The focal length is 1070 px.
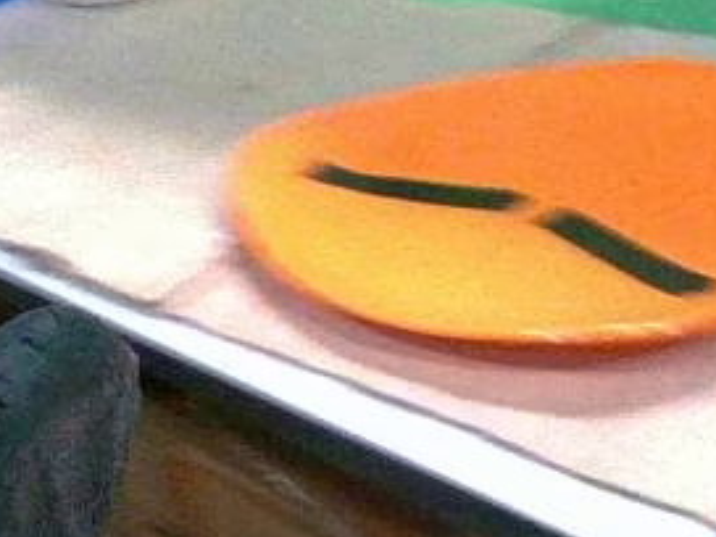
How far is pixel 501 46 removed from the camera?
578 millimetres

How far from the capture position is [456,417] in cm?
30.6

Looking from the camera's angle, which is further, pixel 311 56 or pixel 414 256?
pixel 311 56

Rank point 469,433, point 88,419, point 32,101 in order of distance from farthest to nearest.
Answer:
point 32,101
point 469,433
point 88,419

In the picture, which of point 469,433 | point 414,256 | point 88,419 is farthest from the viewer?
point 414,256

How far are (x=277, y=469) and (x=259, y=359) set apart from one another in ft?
0.76

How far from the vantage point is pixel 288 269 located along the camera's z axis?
0.36 meters

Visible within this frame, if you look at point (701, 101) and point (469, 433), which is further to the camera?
point (701, 101)

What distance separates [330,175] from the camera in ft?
1.45

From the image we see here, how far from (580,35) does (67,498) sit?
1.750ft

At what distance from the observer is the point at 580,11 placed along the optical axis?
60.1 cm

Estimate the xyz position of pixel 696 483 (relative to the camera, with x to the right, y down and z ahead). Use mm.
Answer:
(88, 56, 274)

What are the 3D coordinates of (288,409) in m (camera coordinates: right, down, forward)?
(-0.021, 0.042, 0.318)

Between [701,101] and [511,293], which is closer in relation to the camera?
[511,293]

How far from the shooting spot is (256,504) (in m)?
0.57

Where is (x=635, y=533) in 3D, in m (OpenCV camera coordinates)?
(0.068, 0.065, 0.259)

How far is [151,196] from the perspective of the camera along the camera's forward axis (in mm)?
463

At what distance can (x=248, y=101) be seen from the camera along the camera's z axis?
54.9 centimetres

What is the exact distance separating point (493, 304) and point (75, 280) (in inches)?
6.37

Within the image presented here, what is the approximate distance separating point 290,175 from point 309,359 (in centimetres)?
12.3

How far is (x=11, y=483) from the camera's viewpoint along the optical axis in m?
0.07

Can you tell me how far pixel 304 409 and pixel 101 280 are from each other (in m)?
0.12

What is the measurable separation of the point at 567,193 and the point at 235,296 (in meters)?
0.13
